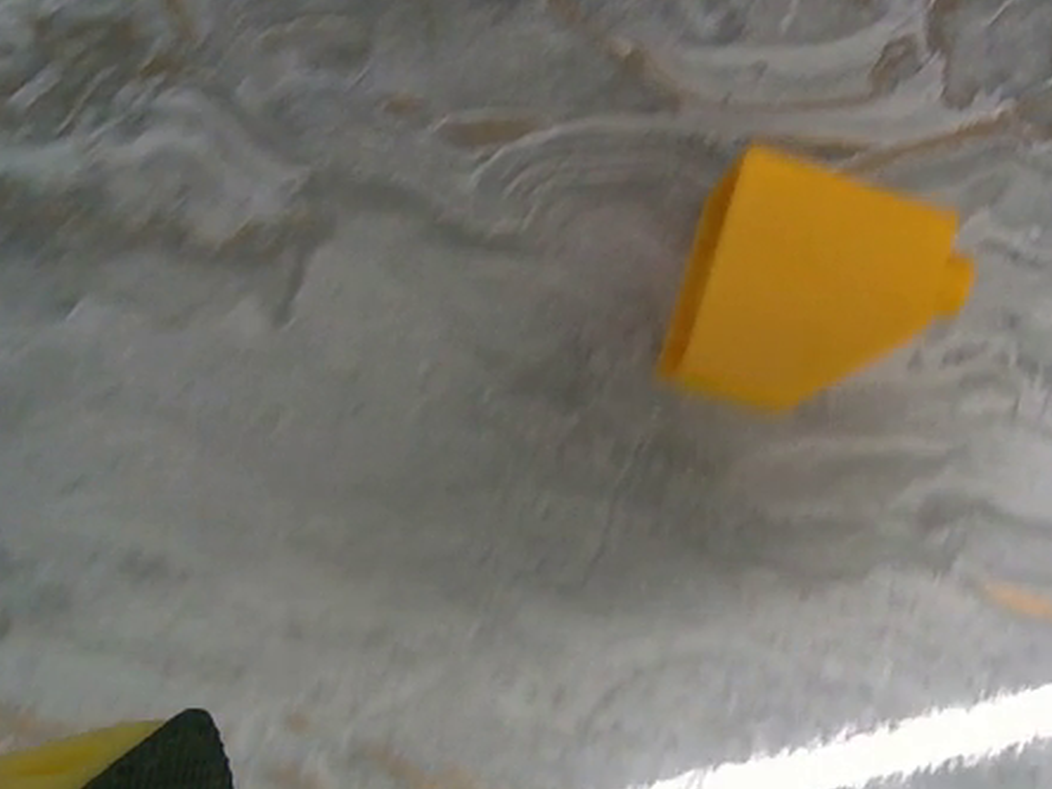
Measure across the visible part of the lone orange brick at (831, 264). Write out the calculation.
True size ≈ 3.0 cm
Edge pixels: (783, 409), (859, 182)
Size in pixels = √((859 − 783)² + (409 − 182)²) = 239 px
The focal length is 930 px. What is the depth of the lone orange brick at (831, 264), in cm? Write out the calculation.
Distance = focal length × true size / size in pixels = 930 × 3.0 / 239 = 11.7 cm
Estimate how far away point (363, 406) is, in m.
0.14
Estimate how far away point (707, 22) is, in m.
0.14
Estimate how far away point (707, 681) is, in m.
0.15
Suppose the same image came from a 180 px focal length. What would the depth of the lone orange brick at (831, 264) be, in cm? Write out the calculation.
Distance = focal length × true size / size in pixels = 180 × 3.0 / 239 = 2.3 cm
